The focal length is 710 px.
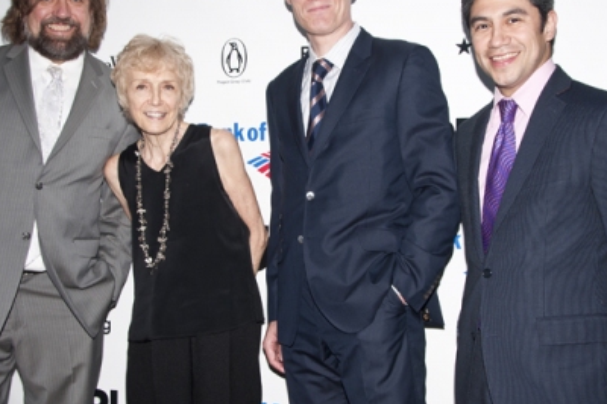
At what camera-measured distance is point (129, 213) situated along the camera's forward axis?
263 centimetres

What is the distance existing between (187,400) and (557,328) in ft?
4.06

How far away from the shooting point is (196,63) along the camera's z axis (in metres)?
3.21

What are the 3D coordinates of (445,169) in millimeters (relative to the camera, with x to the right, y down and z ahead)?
(435, -100, 2190)

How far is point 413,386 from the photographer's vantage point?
7.42 ft

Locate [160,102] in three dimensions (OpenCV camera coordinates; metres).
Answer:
(-0.50, -0.35, 2.48)

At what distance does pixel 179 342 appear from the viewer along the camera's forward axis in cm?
239

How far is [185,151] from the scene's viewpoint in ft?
8.22

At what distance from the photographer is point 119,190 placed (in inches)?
106

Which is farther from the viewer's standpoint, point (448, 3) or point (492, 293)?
point (448, 3)

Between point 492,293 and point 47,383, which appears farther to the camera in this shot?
point 47,383

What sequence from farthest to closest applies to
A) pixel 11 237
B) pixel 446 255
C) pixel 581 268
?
pixel 11 237 > pixel 446 255 > pixel 581 268

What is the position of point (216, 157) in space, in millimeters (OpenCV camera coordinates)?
(-313, -160, 2530)

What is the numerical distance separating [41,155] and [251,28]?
3.57 feet

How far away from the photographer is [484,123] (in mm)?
2210

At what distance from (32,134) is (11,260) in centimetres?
48

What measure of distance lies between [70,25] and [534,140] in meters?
1.82

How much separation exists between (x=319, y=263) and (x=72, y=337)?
3.59 feet

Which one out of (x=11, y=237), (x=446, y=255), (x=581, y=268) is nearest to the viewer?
(x=581, y=268)

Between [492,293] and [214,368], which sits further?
[214,368]

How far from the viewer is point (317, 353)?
91.4 inches

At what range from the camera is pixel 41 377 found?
2672 millimetres

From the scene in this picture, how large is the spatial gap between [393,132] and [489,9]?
471 mm
